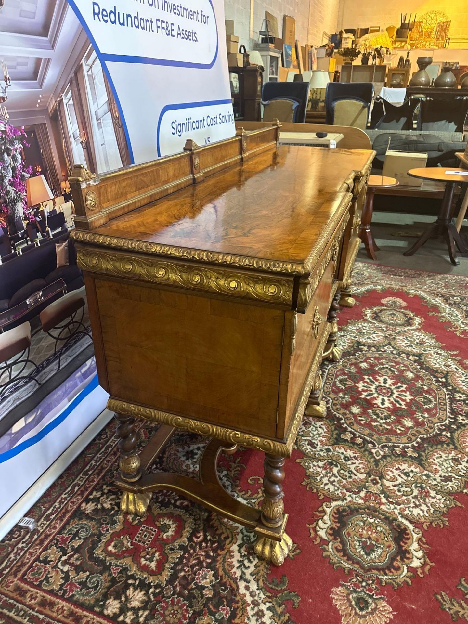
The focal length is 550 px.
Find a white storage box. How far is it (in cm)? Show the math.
Pixel: (404, 166)
Opposite edges: (383, 163), (425, 166)
Apparent size = sqrt((425 - 383)^2 + (166 - 163)^2) = 42 px
Real size: about 36.9 cm
Distance = focal length * real size / apparent size = 550 * 36.9 / 42 = 483.2 cm
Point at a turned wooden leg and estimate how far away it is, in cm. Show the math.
Pixel: (273, 513)
Opposite edges: (272, 455), (274, 564)
Apparent size = sqrt((274 - 272)^2 + (564 - 455)^2) = 109 px
Real size: about 33.3 cm
Distance = focal length * real size / apparent size = 550 * 33.3 / 109 = 168.0 cm
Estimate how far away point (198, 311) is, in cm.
142.8
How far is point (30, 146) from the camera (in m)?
1.743
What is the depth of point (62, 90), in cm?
183.1
